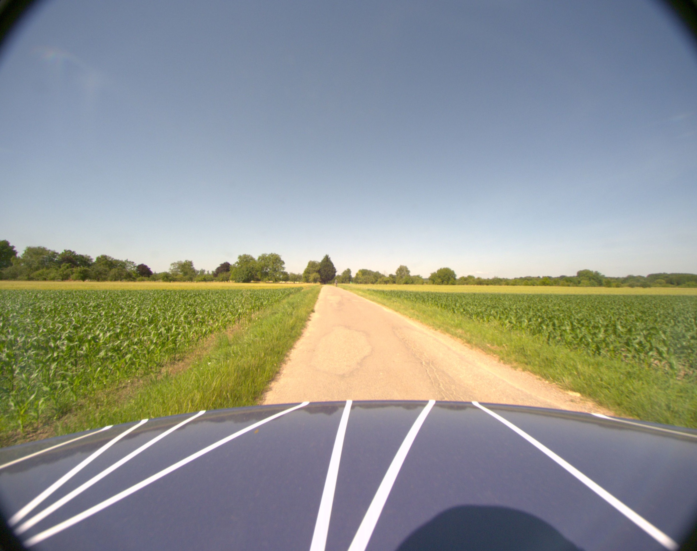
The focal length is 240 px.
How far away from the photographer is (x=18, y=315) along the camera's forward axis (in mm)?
10075

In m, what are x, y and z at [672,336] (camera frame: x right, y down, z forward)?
(9.96, 1.79, 7.54)

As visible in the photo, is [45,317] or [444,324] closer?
[444,324]

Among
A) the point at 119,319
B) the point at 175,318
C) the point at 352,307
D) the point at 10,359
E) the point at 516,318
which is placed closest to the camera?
the point at 10,359

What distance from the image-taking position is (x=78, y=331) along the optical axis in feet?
24.8

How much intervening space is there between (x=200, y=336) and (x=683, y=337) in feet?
48.3

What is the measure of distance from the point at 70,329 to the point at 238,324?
4.52 meters

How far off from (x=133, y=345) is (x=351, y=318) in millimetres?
6410

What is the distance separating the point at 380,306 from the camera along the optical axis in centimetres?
1407

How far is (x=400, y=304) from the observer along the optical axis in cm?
1310

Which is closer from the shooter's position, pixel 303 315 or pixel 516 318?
pixel 303 315

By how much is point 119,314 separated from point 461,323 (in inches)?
501

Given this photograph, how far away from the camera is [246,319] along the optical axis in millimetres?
8951

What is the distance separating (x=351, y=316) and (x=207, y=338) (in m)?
5.14

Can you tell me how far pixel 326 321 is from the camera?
9.13m

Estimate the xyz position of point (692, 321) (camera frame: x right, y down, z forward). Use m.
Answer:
(15.12, 1.90, 10.79)

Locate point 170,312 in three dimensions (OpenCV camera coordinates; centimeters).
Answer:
(-769, 148, 1050)

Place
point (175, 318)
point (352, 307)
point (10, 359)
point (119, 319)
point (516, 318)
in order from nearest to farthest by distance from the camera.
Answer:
point (10, 359) → point (175, 318) → point (119, 319) → point (516, 318) → point (352, 307)

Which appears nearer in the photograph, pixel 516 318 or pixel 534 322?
pixel 534 322

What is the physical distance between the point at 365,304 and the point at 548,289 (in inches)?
1978

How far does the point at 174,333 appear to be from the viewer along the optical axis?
6353 millimetres

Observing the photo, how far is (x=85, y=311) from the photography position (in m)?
11.4

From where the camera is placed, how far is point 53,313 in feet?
35.4
